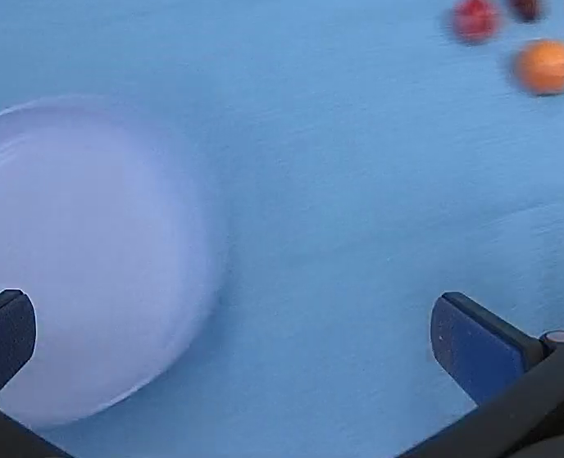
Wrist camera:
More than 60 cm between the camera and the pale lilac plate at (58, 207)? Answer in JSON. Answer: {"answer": false}
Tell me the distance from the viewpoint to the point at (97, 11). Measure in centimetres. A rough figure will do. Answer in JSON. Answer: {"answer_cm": 42}
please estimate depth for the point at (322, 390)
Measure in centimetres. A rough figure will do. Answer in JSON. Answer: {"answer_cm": 32}
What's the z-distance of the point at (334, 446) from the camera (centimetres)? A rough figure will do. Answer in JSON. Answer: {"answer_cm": 30}
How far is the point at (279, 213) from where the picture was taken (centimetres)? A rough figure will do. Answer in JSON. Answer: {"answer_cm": 36}
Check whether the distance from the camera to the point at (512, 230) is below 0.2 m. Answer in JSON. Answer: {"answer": false}
